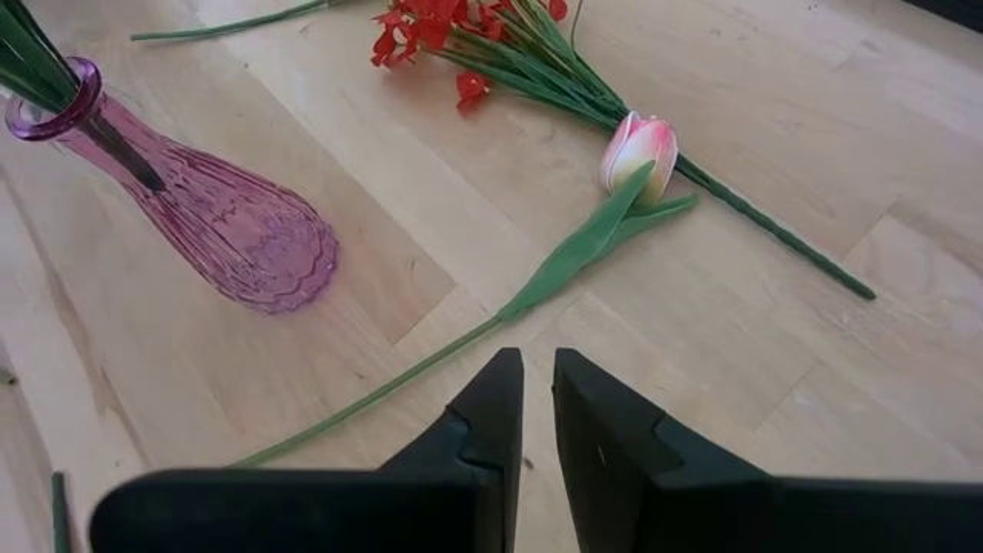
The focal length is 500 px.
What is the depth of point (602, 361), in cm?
23.9
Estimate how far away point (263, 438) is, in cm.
25.8
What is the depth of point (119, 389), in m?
0.285
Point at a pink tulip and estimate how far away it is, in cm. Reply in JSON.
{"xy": [641, 152], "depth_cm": 24.1}
